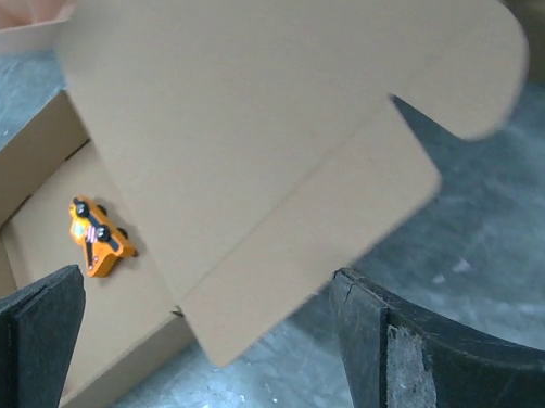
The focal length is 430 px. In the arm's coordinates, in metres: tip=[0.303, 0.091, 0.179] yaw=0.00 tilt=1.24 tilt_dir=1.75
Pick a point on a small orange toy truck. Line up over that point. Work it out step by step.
Small orange toy truck: at (103, 241)
Spot straight below the gripper: (295, 300)
Gap right in the image: about -0.194 m
Gap up in the image: about 0.070 m
Image right, in the arm's axes = (cos(yaw), sin(yaw)) = (cos(0.00), sin(0.00)) = (1.000, 0.000)
Image up, in the arm's axes = (-sin(yaw), cos(yaw)) = (0.000, 1.000)
Move = gap right * image right + gap up * image up = -0.194 * (1.000, 0.000) + 0.070 * (0.000, 1.000) = (-0.194, 0.070) m
New position = tip + move = (0.303, 0.091) + (-0.194, 0.070) = (0.109, 0.161) m
Length of the move = sqrt((-0.194)^2 + 0.070^2) = 0.206 m
Already lined up (within 0.02 m)? 0.206 >= 0.02, so no
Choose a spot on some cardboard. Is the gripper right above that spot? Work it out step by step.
Cardboard: at (231, 87)
Spot straight below the gripper: (295, 300)
Gap right in the image: about -0.035 m
Gap up in the image: about 0.139 m
Image right, in the arm's axes = (cos(yaw), sin(yaw)) = (cos(0.00), sin(0.00)) = (1.000, 0.000)
Image up, in the arm's axes = (-sin(yaw), cos(yaw)) = (0.000, 1.000)
Move = gap right * image right + gap up * image up = -0.035 * (1.000, 0.000) + 0.139 * (0.000, 1.000) = (-0.035, 0.139) m
New position = tip + move = (0.303, 0.091) + (-0.035, 0.139) = (0.268, 0.230) m
Length of the move = sqrt((-0.035)^2 + 0.139^2) = 0.143 m
Lined up (within 0.02 m)? 0.143 >= 0.02, so no
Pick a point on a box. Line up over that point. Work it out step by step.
Box: at (10, 220)
Spot straight below the gripper: (295, 300)
Gap right in the image: about -0.357 m
Gap up in the image: about 0.119 m
Image right, in the arm's axes = (cos(yaw), sin(yaw)) = (cos(0.00), sin(0.00)) = (1.000, 0.000)
Image up, in the arm's axes = (-sin(yaw), cos(yaw)) = (0.000, 1.000)
Move = gap right * image right + gap up * image up = -0.357 * (1.000, 0.000) + 0.119 * (0.000, 1.000) = (-0.357, 0.119) m
New position = tip + move = (0.303, 0.091) + (-0.357, 0.119) = (-0.054, 0.210) m
Length of the move = sqrt((-0.357)^2 + 0.119^2) = 0.376 m
Already lined up (within 0.02 m)? 0.376 >= 0.02, so no
